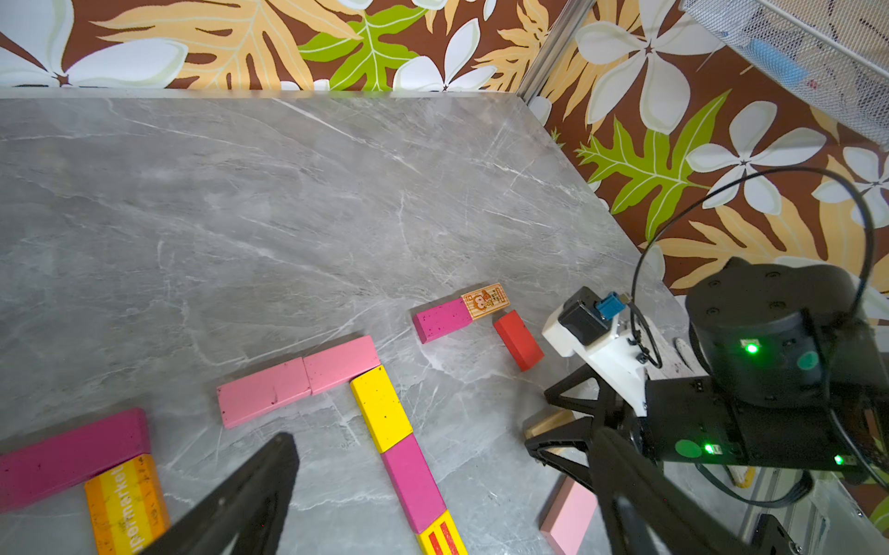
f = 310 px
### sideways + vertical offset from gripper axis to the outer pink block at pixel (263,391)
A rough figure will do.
14 cm left / 9 cm down.

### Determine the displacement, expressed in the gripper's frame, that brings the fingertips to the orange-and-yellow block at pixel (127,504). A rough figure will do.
19 cm left / 11 cm down / 5 cm forward.

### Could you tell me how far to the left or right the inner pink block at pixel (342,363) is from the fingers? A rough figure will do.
9 cm left.

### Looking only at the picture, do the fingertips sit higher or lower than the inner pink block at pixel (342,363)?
Lower.

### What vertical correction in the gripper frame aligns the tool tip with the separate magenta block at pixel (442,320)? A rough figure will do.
10 cm down.

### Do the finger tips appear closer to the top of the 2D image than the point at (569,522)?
Yes.

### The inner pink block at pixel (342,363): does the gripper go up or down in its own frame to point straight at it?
Down.

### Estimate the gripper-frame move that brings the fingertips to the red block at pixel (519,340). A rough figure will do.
9 cm right / 14 cm down / 22 cm forward.

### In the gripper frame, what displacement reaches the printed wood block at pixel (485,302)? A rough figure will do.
5 cm right / 10 cm down / 25 cm forward.

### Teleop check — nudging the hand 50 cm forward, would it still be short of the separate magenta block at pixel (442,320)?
No.

